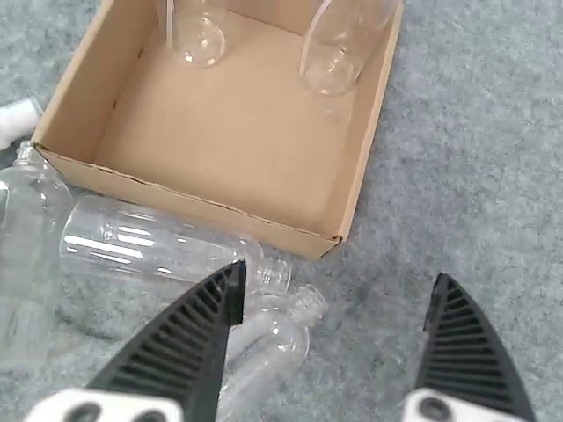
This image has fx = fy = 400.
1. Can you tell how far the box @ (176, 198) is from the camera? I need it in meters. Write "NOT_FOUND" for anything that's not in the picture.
It's 0.200 m away.
